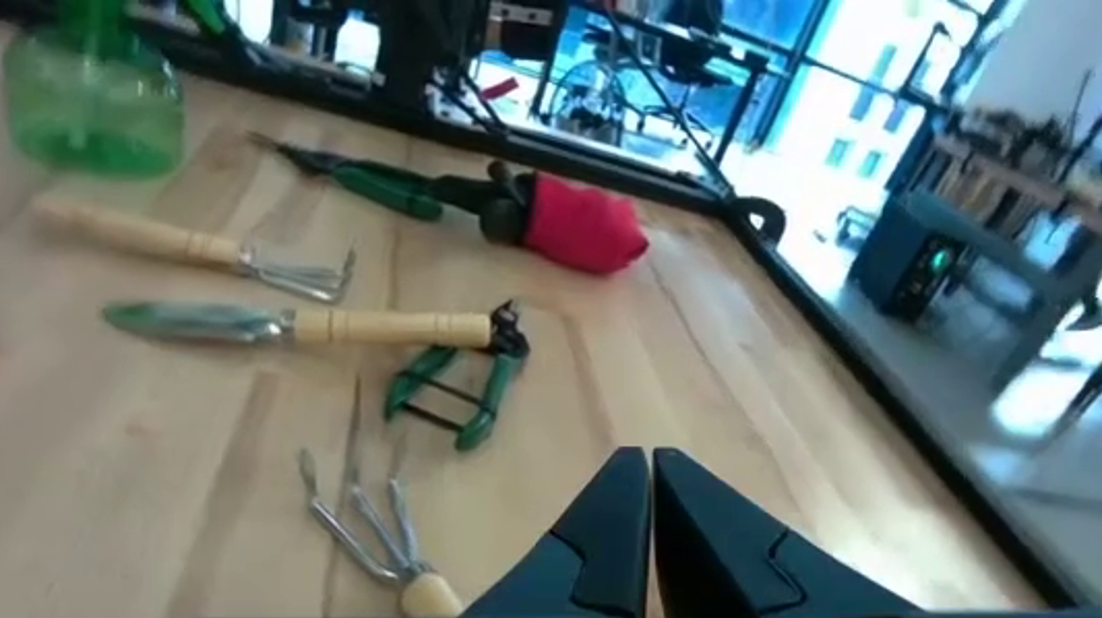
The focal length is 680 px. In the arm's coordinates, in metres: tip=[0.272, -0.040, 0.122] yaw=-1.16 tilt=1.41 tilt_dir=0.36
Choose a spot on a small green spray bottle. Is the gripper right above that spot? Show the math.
Small green spray bottle: pixel (94, 100)
Spot straight below the gripper: below the picture
Offset right in the picture ≈ -0.288 m
Offset up in the picture ≈ 0.317 m
Picture right, in the arm's axes = (cos(yaw), sin(yaw)) = (cos(-1.16), sin(-1.16)) = (0.399, -0.917)
Picture up, in the arm's axes = (-sin(yaw), cos(yaw)) = (0.917, 0.399)
Move = offset right × picture right + offset up × picture up = -0.288 × (0.399, -0.917) + 0.317 × (0.917, 0.399) = (0.176, 0.391) m
Goal = tip + move = (0.272, -0.040) + (0.176, 0.391) = (0.448, 0.351) m
Distance to move = √(0.176² + 0.391²) = 0.429 m
Lined up (within 0.02 m)? 0.429 ≥ 0.02, so no
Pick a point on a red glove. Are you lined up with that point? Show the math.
Red glove: pixel (586, 234)
Spot straight below the gripper: below the picture
Offset right in the picture ≈ 0.009 m
Offset up in the picture ≈ 0.396 m
Picture right, in the arm's axes = (cos(yaw), sin(yaw)) = (cos(-1.16), sin(-1.16)) = (0.399, -0.917)
Picture up, in the arm's axes = (-sin(yaw), cos(yaw)) = (0.917, 0.399)
Move = offset right × picture right + offset up × picture up = 0.009 × (0.399, -0.917) + 0.396 × (0.917, 0.399) = (0.367, 0.150) m
Goal = tip + move = (0.272, -0.040) + (0.367, 0.150) = (0.639, 0.110) m
Distance to move = √(0.367² + 0.150²) = 0.396 m
Lined up (within 0.02 m)? 0.396 ≥ 0.02, so no
